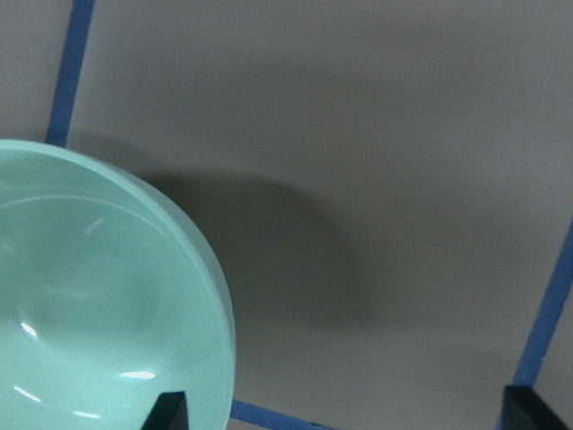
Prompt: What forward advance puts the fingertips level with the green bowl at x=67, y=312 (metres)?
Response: 0.069

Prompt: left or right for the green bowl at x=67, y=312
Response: left

